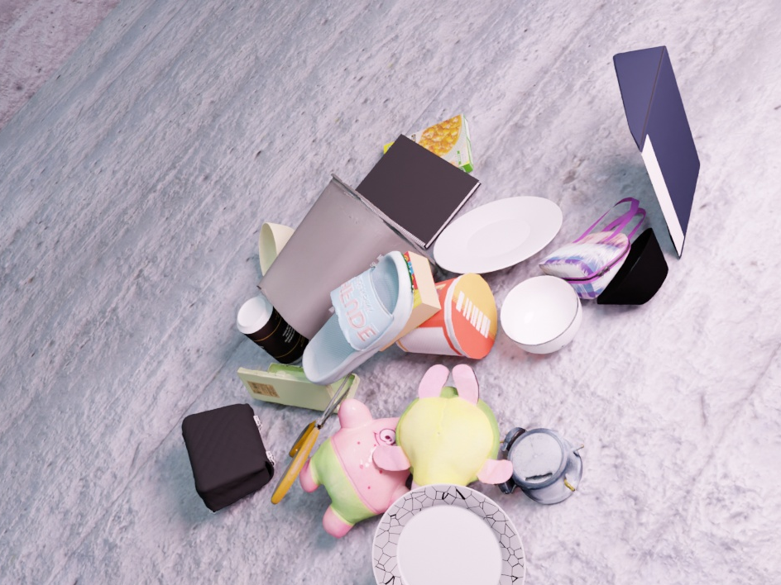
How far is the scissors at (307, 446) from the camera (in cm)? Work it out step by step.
Opposite edges: (350, 374), (272, 502)
Physical size across the view ~ 21.6 cm
Size in the image = sqrt((350 - 272)**2 + (502 - 374)**2) = 150 px
Focal length ~ 760 px
Depth = focal length * physical size / size in the image = 760 * 21.6 / 150 = 109.4 cm
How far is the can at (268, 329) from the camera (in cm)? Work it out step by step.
Opposite edges: (242, 304), (298, 359)
Physical size across the view ~ 13.2 cm
Size in the image = sqrt((298 - 242)**2 + (359 - 304)**2) = 78 px
Depth = focal length * physical size / size in the image = 760 * 13.2 / 78 = 128.6 cm
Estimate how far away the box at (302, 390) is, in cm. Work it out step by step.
Opposite edges: (237, 372), (355, 393)
Physical size across the view ~ 19.6 cm
Size in the image = sqrt((355 - 237)**2 + (393 - 372)**2) = 120 px
Depth = focal length * physical size / size in the image = 760 * 19.6 / 120 = 124.1 cm
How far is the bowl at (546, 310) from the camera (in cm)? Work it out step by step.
Opposite edges: (499, 314), (582, 314)
Physical size across the view ~ 11.7 cm
Size in the image = 582 - 499 = 83 px
Depth = focal length * physical size / size in the image = 760 * 11.7 / 83 = 107.1 cm
